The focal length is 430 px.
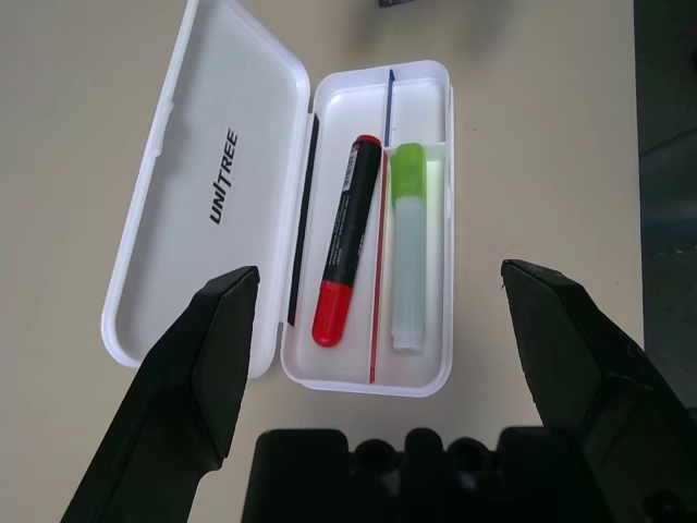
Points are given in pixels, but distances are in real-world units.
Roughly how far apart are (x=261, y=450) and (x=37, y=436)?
0.900ft

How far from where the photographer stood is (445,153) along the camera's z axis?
0.247m

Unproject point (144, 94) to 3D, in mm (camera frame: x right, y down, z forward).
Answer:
(-163, -137, 342)

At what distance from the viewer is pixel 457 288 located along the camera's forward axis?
0.229 m

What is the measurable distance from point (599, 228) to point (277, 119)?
7.50 inches

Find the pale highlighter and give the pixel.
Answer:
(408, 256)

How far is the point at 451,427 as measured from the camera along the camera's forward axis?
206mm

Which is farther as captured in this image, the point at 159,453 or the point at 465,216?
the point at 465,216

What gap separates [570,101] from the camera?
24.9cm

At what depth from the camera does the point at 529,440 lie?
0.203 ft

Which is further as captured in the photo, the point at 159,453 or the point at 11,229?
the point at 11,229

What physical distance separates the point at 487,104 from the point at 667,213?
0.238 m

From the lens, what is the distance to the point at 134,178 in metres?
0.312

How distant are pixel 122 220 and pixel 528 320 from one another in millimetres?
286

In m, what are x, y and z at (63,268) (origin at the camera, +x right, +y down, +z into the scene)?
(-0.200, 0.003, 0.300)

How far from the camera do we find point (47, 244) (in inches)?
12.25

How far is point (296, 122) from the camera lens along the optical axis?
0.898ft

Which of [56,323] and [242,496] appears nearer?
[242,496]
